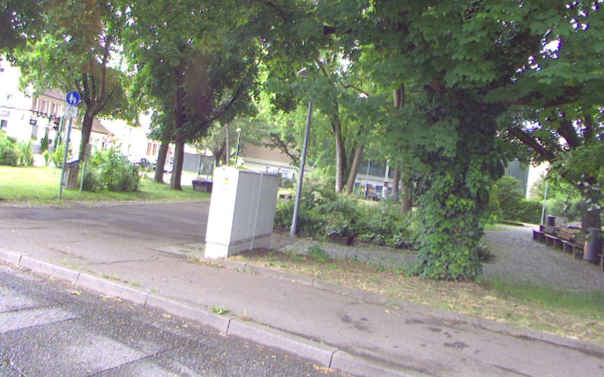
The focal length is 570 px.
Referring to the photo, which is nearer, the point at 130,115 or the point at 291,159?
the point at 130,115

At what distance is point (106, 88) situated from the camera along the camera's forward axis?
3008cm

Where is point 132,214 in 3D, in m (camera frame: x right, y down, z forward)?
(-4.37, 0.64, 14.31)

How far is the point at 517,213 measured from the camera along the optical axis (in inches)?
2153

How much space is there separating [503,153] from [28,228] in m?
7.66

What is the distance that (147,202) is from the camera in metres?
19.3

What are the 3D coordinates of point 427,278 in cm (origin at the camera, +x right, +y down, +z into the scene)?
(185, 129, 869)

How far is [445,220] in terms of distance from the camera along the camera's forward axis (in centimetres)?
863

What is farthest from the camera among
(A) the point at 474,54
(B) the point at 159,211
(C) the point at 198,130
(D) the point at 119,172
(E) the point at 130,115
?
(E) the point at 130,115

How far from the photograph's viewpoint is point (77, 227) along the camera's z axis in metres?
10.4

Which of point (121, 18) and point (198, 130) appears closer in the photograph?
point (121, 18)

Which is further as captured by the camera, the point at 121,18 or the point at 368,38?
the point at 121,18

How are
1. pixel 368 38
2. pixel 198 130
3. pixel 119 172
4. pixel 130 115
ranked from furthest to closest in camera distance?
pixel 130 115
pixel 198 130
pixel 119 172
pixel 368 38

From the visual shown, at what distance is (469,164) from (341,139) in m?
33.9

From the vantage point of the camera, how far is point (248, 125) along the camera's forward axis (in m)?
55.7

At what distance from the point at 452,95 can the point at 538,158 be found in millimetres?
25744

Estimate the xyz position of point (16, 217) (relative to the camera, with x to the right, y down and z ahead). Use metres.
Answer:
(-5.49, 0.54, 10.59)

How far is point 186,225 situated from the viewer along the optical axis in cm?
1361

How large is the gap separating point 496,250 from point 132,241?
12873 millimetres

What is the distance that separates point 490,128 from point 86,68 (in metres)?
25.0

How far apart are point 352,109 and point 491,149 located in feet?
7.18

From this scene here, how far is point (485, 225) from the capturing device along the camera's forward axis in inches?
332

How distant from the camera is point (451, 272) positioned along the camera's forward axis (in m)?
8.67
